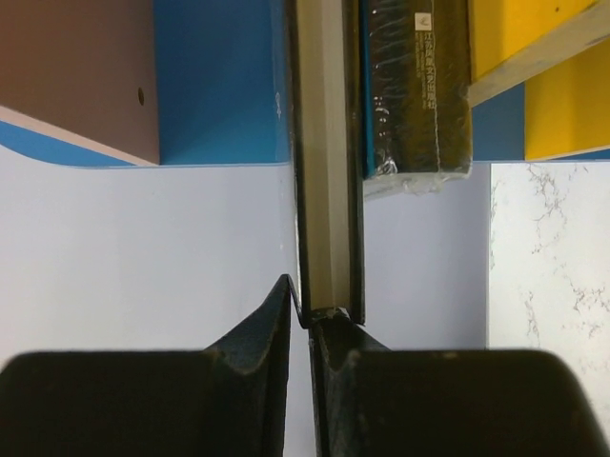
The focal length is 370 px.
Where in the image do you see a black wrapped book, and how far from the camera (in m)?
[419, 86], 0.083 m

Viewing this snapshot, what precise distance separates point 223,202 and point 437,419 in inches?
22.50

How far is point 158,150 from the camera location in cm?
23.7

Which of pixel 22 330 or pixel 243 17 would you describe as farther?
pixel 22 330

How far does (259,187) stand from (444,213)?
0.305 meters

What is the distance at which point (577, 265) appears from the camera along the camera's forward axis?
395 millimetres

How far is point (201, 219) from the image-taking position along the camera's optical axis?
0.582m

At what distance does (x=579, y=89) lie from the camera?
217 millimetres

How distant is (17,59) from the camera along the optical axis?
106 mm

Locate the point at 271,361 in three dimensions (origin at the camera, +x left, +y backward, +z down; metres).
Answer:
(0.007, -0.078, 0.028)

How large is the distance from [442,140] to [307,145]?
1.21 inches

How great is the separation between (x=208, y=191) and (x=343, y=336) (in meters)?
0.525

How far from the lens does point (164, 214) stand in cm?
57.7

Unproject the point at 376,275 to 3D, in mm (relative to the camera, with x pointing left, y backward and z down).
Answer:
(-119, -611, 76)

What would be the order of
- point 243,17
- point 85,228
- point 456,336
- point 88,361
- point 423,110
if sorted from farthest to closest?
1. point 456,336
2. point 85,228
3. point 243,17
4. point 423,110
5. point 88,361

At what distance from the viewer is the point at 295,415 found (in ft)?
2.021

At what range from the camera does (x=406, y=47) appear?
83mm

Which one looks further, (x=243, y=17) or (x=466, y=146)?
(x=243, y=17)
